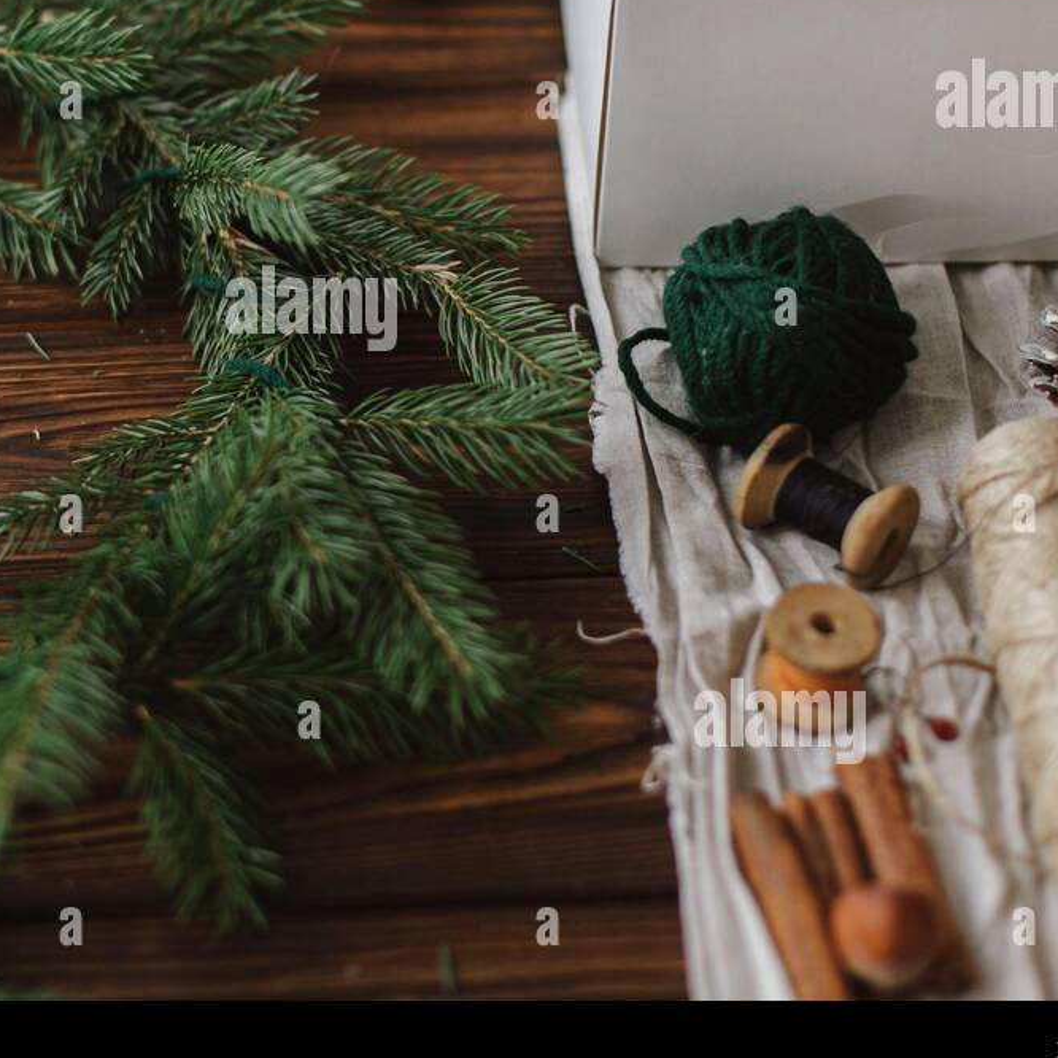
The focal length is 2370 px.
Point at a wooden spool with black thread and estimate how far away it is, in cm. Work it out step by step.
Location: (826, 507)
Edge pixels: (750, 463), (904, 550)
Size in pixels = √((904 - 750)² + (550 - 463)²) = 177 px
Real size ≈ 4.6 cm
Distance = focal length × real size / size in pixels = 2370 × 4.6 / 177 = 61.6 cm
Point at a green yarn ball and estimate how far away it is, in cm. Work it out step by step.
Location: (768, 353)
Edge pixels: (621, 359), (904, 310)
Size in pixels = √((904 - 621)² + (359 - 310)²) = 287 px
Real size ≈ 7.6 cm
Distance = focal length × real size / size in pixels = 2370 × 7.6 / 287 = 62.8 cm
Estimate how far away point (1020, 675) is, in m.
0.574
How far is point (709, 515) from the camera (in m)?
0.624
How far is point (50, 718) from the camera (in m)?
0.533
